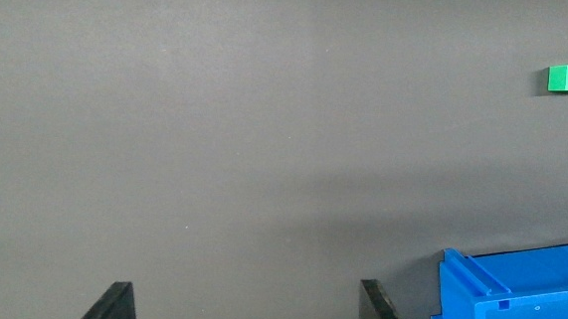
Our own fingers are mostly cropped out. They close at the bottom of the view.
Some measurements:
- Which way is the blue bin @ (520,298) from the gripper, left or right?
- For the blue bin, it's right.
- Distance the end effector must still advance to draw even with the blue bin?
- Still 293 millimetres.
